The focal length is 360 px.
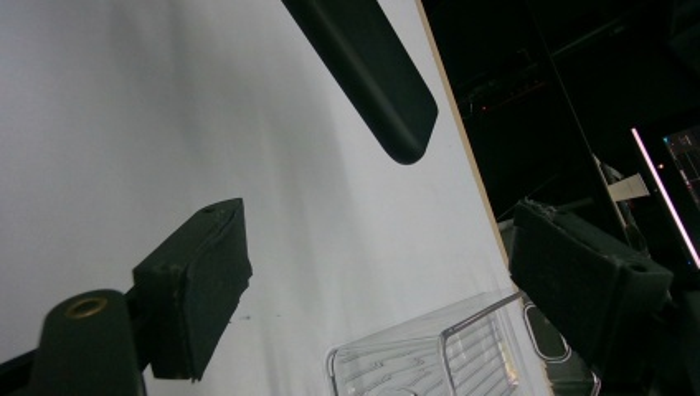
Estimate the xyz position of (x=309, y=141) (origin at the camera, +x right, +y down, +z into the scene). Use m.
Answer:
(-0.028, -0.039, 0.250)

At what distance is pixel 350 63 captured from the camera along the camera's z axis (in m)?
0.12

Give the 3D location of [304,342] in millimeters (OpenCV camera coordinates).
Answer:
(-24, 76, 188)

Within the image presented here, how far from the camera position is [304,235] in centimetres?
21.5

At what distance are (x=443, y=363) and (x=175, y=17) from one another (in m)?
0.23

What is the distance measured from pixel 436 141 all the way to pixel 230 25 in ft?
0.88

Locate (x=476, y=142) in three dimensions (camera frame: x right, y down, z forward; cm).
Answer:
(70.1, -30.2, 198.1)

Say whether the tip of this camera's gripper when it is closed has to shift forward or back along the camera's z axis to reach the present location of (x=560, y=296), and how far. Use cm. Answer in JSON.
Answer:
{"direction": "back", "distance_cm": 3.2}

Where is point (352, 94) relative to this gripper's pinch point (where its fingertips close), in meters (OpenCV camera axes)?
(-0.008, -0.042, 0.013)

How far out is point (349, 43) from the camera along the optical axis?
0.12m

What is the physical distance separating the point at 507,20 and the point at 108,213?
1727mm

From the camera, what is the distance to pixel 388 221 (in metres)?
0.29

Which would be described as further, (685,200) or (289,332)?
(685,200)

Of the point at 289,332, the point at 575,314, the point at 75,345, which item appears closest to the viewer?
the point at 75,345

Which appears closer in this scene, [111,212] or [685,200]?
[111,212]

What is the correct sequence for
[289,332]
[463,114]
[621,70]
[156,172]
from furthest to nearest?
[463,114], [621,70], [289,332], [156,172]

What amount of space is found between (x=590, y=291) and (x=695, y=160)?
1489mm

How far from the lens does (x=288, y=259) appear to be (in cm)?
20.0

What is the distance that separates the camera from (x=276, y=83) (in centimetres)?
24.5

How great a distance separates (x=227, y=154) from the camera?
0.19 meters

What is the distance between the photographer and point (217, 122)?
0.20 meters

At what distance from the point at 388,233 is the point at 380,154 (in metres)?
0.07

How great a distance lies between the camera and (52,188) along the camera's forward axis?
0.13 meters

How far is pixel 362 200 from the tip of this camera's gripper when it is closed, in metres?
0.16

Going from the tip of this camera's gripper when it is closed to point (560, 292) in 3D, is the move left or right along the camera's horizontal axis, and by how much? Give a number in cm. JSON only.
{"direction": "right", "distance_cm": 3.9}

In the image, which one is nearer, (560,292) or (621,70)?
(560,292)

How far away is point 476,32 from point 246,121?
5.417ft
